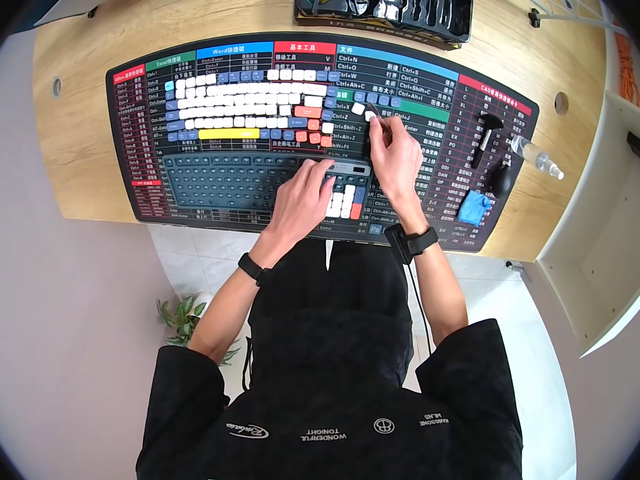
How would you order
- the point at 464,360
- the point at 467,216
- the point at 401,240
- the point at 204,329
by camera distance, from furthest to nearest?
the point at 467,216
the point at 401,240
the point at 204,329
the point at 464,360

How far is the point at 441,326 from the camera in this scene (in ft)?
1.13

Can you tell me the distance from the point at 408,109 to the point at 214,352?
51.1 centimetres

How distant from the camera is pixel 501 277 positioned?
1503 mm

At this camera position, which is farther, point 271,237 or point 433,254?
point 271,237

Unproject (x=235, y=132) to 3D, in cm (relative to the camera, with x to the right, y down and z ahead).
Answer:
(-14.5, -18.7, 37.8)

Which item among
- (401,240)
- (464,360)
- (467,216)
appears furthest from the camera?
(467,216)

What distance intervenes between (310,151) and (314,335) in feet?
1.08

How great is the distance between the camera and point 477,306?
1.67 meters

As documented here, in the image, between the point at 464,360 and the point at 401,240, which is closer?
the point at 464,360

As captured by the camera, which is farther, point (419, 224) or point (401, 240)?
point (401, 240)

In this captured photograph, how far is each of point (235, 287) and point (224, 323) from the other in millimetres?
62

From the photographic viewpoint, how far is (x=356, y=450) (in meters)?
0.17

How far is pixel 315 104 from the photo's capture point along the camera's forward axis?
34.7 centimetres

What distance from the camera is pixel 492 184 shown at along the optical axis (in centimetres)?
40.9

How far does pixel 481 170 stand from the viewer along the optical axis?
15.87 inches

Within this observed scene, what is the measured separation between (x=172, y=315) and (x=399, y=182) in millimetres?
2436

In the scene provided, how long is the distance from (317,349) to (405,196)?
0.30 metres

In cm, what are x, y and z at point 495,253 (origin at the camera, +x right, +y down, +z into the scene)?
(46.5, 3.2, 52.8)

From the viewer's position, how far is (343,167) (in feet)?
1.30

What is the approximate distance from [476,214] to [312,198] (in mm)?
363

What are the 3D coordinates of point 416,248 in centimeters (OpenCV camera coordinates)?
(14.7, 1.3, 35.2)

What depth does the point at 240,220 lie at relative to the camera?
0.51 metres
